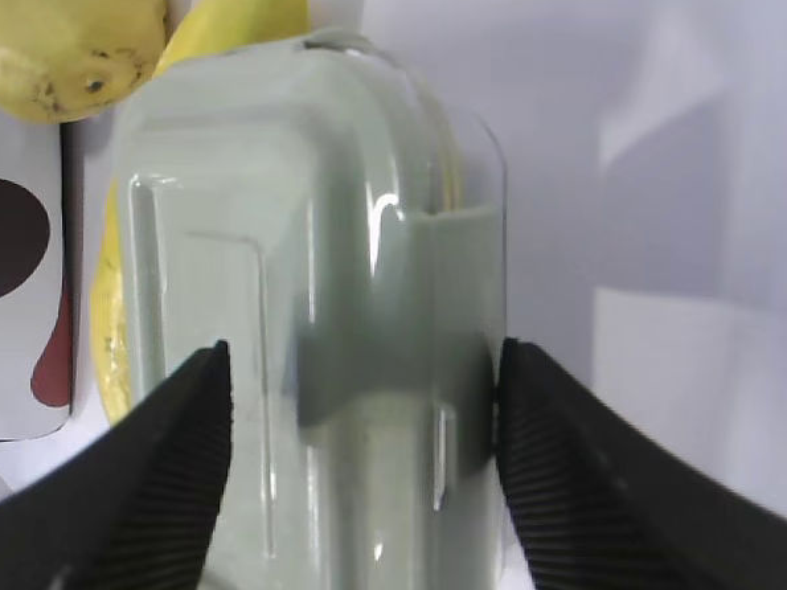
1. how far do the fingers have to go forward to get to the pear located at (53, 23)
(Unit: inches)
4.6
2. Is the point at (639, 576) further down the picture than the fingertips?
yes
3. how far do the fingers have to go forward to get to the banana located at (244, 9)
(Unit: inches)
3.4
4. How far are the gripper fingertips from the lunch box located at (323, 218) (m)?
0.036
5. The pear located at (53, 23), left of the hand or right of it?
left
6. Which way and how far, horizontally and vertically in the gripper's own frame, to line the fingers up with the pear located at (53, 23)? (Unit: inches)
3.7 left, 2.1 up
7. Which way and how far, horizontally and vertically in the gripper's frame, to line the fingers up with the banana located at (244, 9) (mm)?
29 left, 59 up
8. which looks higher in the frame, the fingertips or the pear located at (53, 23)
the pear located at (53, 23)
